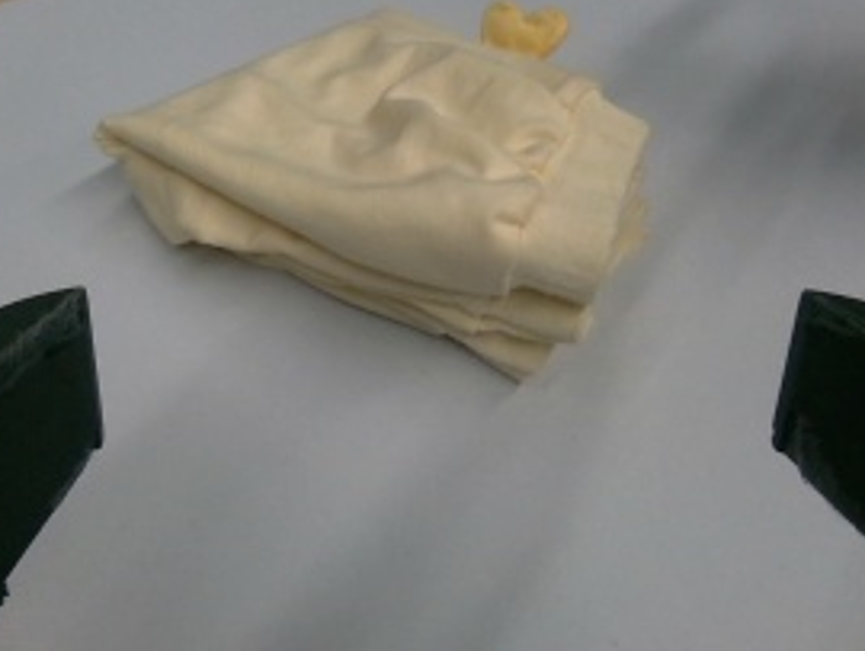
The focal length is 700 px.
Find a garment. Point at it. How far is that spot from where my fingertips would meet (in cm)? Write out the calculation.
Where the fingertips would meet: at (434, 312), depth ≈ 11.4 cm
Garment: at (402, 184), depth ≈ 22.9 cm
Forward = object depth - fingertip depth = 22.9 - 11.4 = 11.5 cm
Right of the fingertips ≈ -0.1 cm
Down from the fingertips ≈ -3.4 cm
Distance = √(forward² + right² + down²) = √(11.5² + (-0.1)² + (-3.4)²) = 12.0 cm
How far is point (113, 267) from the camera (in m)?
0.280
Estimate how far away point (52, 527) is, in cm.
21.3
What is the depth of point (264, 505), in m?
0.221
